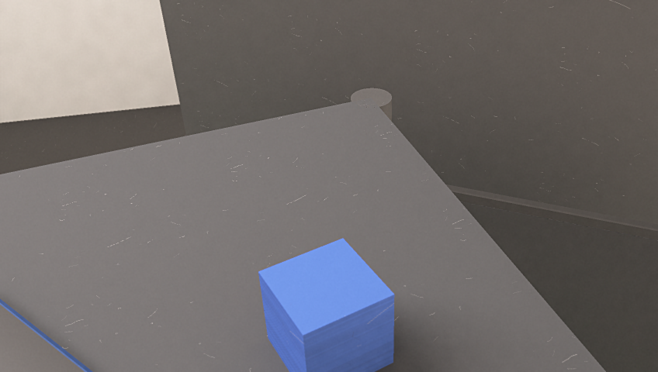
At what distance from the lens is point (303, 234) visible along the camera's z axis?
252 mm

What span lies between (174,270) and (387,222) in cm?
8.0

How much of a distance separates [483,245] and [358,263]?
0.066m

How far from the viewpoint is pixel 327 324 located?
177 mm

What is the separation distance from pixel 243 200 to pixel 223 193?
0.010 metres

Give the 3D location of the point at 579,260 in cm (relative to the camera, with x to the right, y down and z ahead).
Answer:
(19.6, 5.8, 52.8)

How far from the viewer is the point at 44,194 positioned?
0.281 meters

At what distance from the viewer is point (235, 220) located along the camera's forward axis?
0.261 m

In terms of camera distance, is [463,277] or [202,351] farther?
[463,277]

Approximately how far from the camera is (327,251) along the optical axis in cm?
20.0

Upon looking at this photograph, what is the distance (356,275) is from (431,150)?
1.839 feet

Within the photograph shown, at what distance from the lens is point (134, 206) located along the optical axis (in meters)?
0.271

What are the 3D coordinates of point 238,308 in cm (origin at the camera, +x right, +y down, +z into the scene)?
(-3.0, 4.0, 22.2)

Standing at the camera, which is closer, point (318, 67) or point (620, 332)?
point (620, 332)

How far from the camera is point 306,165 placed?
0.950ft

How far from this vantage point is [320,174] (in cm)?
28.3

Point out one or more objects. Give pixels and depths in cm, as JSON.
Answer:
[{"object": "block", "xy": [328, 311], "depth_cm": 18.0}]

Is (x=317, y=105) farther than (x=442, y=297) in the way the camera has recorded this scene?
Yes
